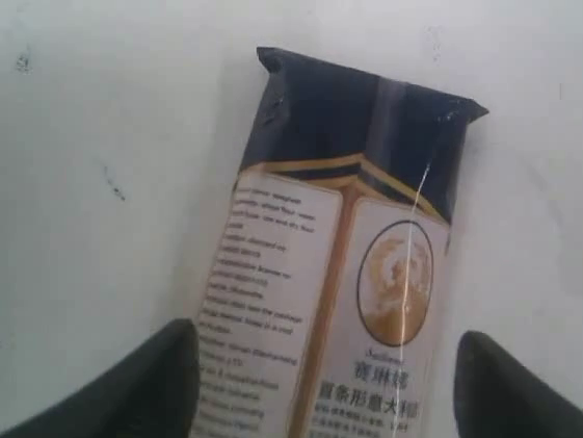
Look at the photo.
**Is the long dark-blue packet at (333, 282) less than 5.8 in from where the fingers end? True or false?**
True

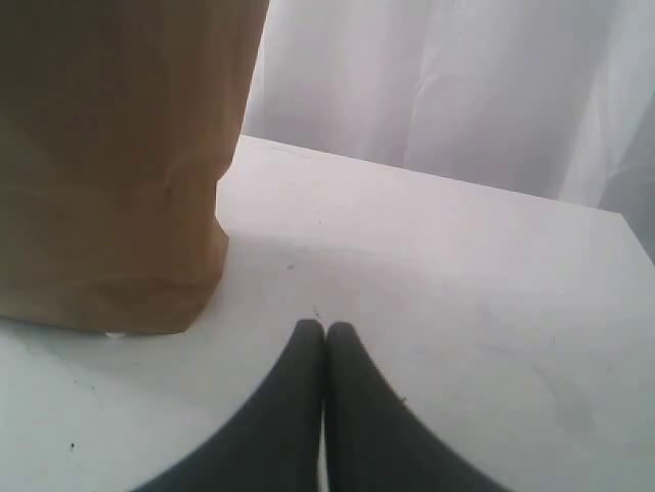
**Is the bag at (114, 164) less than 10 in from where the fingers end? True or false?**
True

